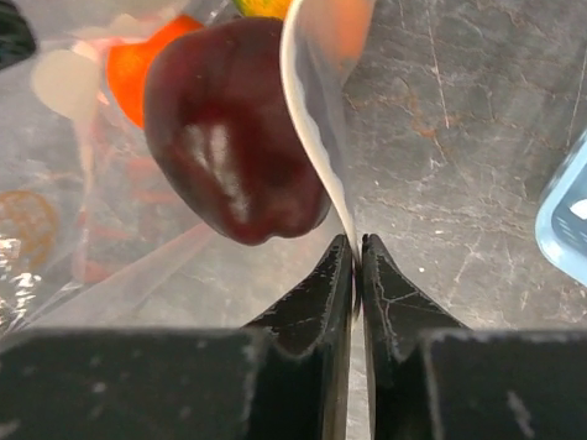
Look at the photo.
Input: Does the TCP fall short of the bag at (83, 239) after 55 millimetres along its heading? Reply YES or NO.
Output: YES.
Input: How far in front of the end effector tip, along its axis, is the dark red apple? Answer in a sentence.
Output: In the pointing direction, the distance still to close between the jaws and the dark red apple is 30 millimetres.
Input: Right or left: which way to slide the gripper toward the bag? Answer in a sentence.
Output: With respect to the fingers, the bag is located on the left.
